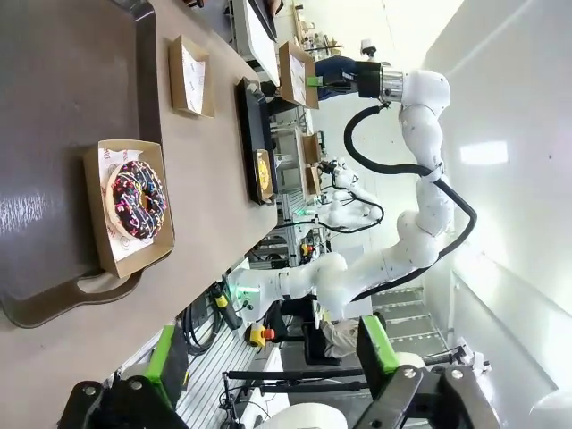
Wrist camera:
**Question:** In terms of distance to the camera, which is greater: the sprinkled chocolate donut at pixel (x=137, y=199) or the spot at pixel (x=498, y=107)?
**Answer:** The spot at pixel (x=498, y=107) is farther.

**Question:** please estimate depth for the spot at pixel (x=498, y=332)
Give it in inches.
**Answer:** About 98.5 inches.

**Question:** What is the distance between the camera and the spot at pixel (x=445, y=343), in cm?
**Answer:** 402.7 centimeters from the camera.

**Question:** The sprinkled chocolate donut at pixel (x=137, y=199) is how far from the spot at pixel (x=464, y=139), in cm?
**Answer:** Somewhere around 367.3 centimeters.

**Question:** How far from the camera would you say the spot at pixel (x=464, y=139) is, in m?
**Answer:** About 3.138 meters.

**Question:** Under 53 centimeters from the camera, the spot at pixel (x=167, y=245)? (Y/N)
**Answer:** Y

